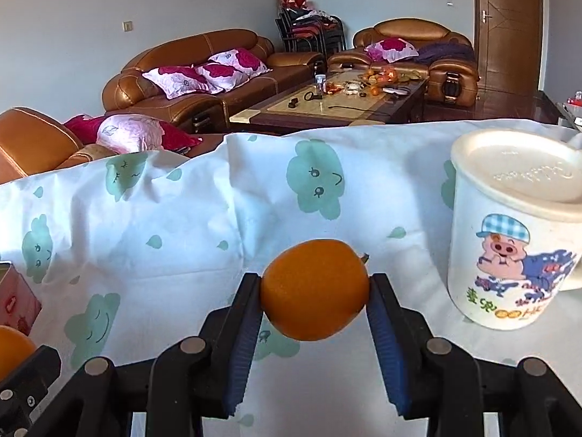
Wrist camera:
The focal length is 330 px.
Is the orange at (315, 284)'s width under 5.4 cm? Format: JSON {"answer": true}
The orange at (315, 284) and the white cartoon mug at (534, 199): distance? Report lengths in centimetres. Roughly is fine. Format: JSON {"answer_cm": 10}
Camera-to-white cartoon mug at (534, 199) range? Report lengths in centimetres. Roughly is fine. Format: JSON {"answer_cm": 12}
